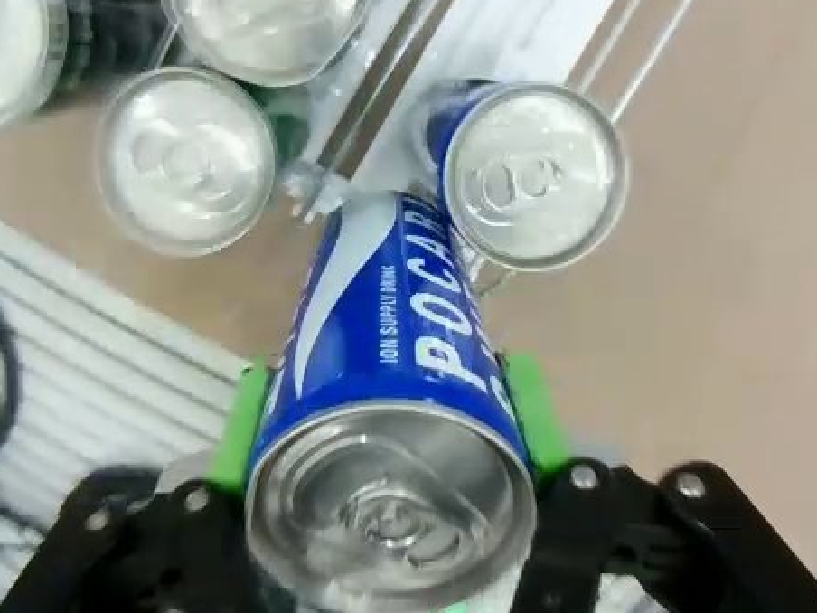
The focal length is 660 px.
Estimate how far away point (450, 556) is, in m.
0.111
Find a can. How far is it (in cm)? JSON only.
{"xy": [393, 496], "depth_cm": 10.6}
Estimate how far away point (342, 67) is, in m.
0.292
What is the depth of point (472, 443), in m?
0.104
